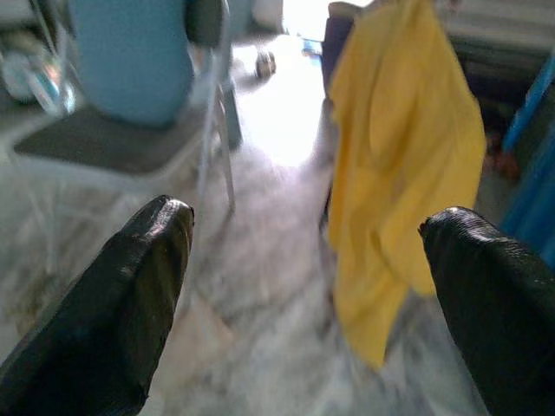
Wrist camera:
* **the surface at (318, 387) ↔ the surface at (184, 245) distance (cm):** 86.2
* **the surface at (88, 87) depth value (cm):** 85.0
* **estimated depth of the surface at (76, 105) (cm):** 96.4
